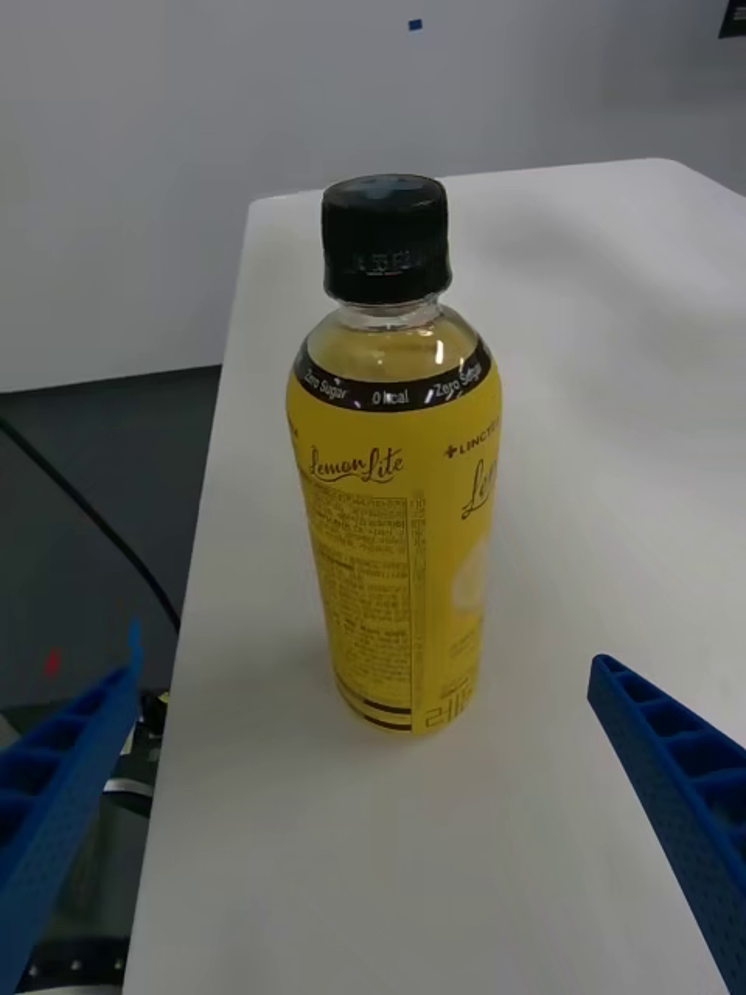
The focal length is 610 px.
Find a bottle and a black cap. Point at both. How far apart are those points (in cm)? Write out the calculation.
Bottle: pixel (398, 481), depth ≈ 16.0 cm
Black cap: pixel (386, 235), depth ≈ 13.5 cm
Offset in the image plane ≈ 5.4 cm
Depth offset = 16.0 − 13.5 = 2.5 cm
Distance = √(offset in the image plane² + depth offset²) = √(5.4² + 2.5²) = 6.0 cm
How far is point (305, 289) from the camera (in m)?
0.593
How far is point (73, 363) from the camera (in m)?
1.805
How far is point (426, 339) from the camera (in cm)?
15.2
